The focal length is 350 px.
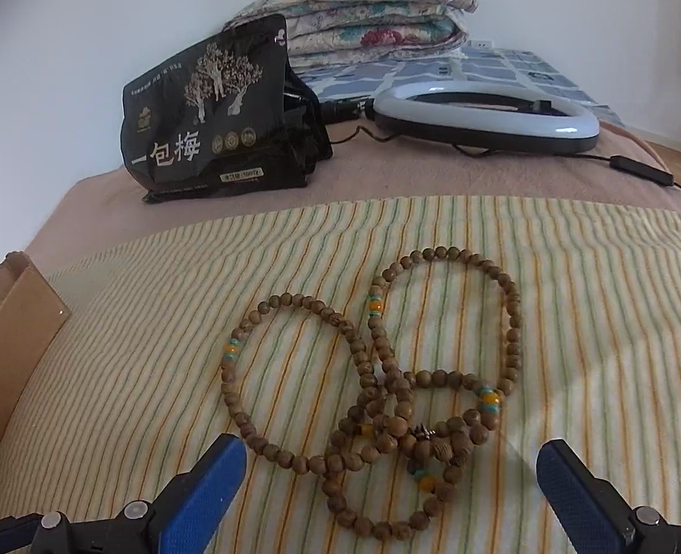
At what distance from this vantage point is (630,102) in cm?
98.3

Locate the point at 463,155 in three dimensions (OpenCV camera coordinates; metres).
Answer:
(0.102, -0.109, 0.280)

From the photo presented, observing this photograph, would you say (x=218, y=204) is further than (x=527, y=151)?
Yes

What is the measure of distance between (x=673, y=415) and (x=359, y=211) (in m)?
0.213

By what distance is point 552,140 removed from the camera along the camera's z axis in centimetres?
24.7

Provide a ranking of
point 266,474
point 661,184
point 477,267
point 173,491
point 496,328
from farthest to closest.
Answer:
point 661,184 > point 477,267 > point 496,328 > point 266,474 > point 173,491

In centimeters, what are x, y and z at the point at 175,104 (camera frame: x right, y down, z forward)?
(-16.6, -17.6, 29.3)

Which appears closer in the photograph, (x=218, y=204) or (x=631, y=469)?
(x=631, y=469)

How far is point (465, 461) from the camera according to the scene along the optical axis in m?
0.103

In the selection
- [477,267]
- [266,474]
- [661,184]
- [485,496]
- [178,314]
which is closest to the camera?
[485,496]

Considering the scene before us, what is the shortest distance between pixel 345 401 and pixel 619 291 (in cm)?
14.8

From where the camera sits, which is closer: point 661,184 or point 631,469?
point 631,469

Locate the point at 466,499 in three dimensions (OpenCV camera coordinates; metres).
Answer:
(0.041, 0.074, 0.095)

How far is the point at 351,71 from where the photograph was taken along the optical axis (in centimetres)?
80.1

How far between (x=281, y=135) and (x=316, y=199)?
60mm

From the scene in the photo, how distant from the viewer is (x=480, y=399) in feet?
0.374

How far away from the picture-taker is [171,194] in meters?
0.346

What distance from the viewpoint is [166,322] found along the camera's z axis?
0.198 meters

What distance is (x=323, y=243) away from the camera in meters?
0.212

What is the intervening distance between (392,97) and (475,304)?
0.264 metres

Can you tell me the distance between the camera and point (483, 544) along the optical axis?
82mm

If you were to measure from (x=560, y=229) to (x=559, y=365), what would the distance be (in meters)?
0.098

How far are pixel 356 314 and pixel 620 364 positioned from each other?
0.124m
